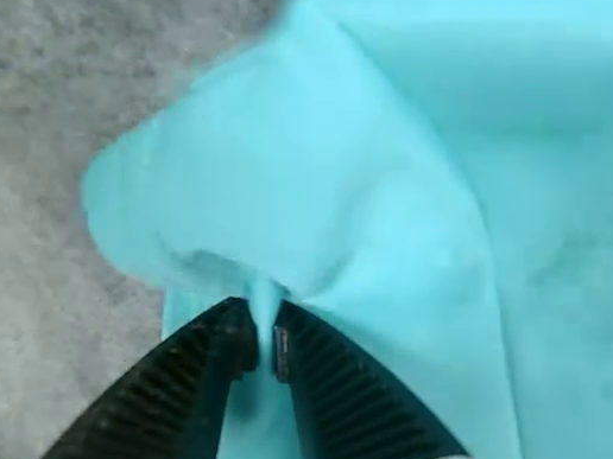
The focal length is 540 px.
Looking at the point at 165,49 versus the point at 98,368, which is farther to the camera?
the point at 98,368

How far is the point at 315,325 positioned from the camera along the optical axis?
0.381 ft

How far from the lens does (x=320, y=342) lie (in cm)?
11.1

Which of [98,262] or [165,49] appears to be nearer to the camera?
[165,49]

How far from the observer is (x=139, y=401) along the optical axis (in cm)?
9.3

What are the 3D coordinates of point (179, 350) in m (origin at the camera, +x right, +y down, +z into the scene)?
(-0.025, 0.024, 0.106)

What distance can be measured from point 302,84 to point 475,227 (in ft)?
0.145

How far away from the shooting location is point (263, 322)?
0.122m

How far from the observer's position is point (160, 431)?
3.45 inches

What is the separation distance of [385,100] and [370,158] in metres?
0.011

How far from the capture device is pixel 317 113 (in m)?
0.098

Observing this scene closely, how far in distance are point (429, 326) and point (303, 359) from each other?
0.030 metres

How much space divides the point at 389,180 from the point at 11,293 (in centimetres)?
9.5

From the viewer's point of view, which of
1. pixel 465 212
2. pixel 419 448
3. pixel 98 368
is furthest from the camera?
pixel 98 368

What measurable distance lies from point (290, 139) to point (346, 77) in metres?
0.015

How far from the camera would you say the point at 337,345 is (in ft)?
0.360

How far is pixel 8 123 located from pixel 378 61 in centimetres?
7.4

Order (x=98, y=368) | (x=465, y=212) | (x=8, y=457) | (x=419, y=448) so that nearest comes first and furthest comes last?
(x=419, y=448) < (x=465, y=212) < (x=98, y=368) < (x=8, y=457)

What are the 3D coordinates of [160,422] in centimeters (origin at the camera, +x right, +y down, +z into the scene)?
(-2.4, 3.2, 8.9)

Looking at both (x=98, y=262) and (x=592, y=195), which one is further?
(x=98, y=262)

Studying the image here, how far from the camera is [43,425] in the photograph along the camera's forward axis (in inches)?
6.07

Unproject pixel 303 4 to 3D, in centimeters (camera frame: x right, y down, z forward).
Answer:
(-0.1, -3.7, 9.0)

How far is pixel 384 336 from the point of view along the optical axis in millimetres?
121
